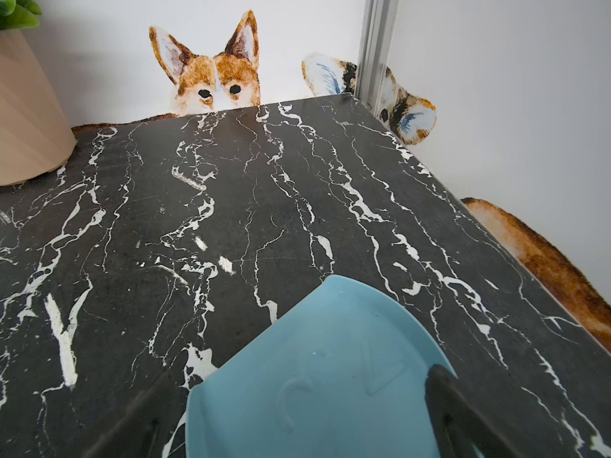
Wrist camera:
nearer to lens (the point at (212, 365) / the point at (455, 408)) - the point at (455, 408)
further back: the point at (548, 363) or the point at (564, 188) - the point at (564, 188)
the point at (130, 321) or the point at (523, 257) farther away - the point at (523, 257)
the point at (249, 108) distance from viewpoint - 41 cm
